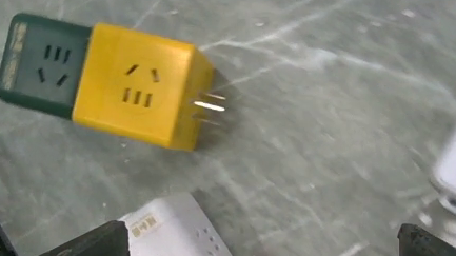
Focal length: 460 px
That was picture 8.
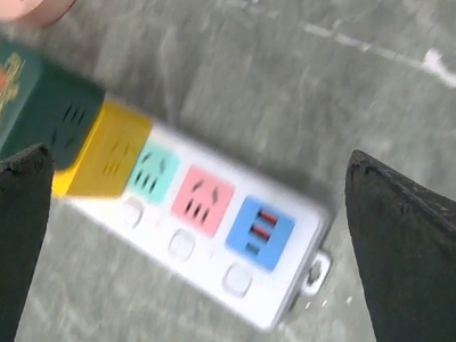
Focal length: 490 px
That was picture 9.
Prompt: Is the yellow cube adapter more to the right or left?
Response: left

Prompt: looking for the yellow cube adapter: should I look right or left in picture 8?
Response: left

